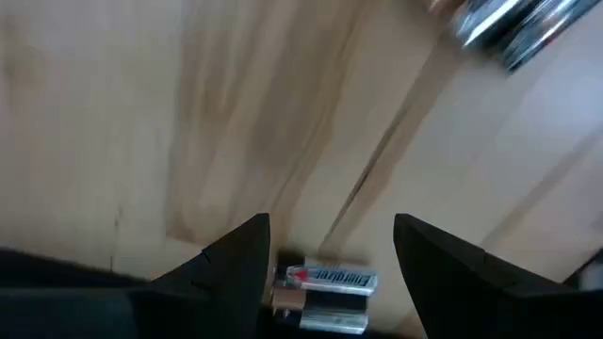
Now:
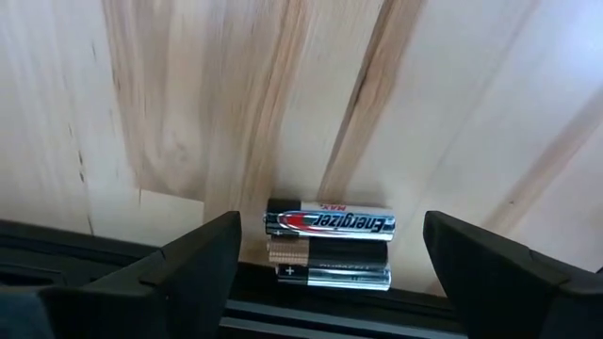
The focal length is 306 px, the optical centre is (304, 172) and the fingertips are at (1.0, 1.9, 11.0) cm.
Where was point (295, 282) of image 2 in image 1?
[289, 322]
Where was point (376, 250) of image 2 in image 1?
[359, 300]
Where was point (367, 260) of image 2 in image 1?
[352, 308]
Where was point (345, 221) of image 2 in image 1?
[339, 276]
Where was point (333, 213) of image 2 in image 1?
[330, 269]
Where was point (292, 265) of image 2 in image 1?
[290, 309]
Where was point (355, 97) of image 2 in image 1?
[358, 187]
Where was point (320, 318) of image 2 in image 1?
out of view
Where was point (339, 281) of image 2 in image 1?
[326, 324]
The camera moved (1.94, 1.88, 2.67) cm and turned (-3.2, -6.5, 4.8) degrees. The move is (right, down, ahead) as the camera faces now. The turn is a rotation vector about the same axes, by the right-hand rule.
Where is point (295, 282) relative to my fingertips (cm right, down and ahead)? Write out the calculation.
In image 1: (289, 322)
Lens distortion: small
Without the rotation = (289, 322) rotated by (3.2, 6.5, -4.8) degrees = (335, 301)
Disparity in x = 335 - 295 = 40 px
Pixels from centre = 335 - 304 = 31 px
Depth = (focal length · move right - pixels from centre · move ahead) / disparity = (306 · 1.94 - 31 · 2.67) / 40 = (593.64 - 82.77) / 40 = 510.87 / 40 = 12.8 cm
Right of the camera = (x - centre x) · depth / focal length = (295 - 304) · 12.8 / 306 = -0.4 cm
Down from the camera = (y - centre y) · depth / focal length = (282 - 172) · 12.8 / 306 = 4.6 cm
Offset = (right, down, depth) - fingertips = (-0.4, 4.6, 12.8) - (1.0, 1.9, 11.0) = (-1.4, 2.7, 1.8) cm
Between the fingers? no
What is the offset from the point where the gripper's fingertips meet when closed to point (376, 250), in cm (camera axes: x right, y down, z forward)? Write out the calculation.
In image 1: (359, 300)
Lens distortion: small
Without the rotation = (359, 300) rotated by (3.2, 6.5, -4.8) degrees = (404, 277)
Disparity in x = 404 - 376 = 28 px
Pixels from centre = 404 - 304 = 100 px
Depth = (focal length · move right - pixels from centre · move ahead) / disparity = (306 · 1.94 - 100 · 2.67) / 28 = (593.64 - 267) / 28 = 326.64 / 28 = 11.7 cm
Right of the camera = (x - centre x) · depth / focal length = (376 - 304) · 11.7 / 306 = 2.8 cm
Down from the camera = (y - centre y) · depth / focal length = (250 - 172) · 11.7 / 306 = 3.0 cm
Offset = (right, down, depth) - fingertips = (2.8, 3.0, 11.7) - (1.0, 1.9, 11.0) = (1.8, 1.1, 0.7) cm
Between the fingers? maybe
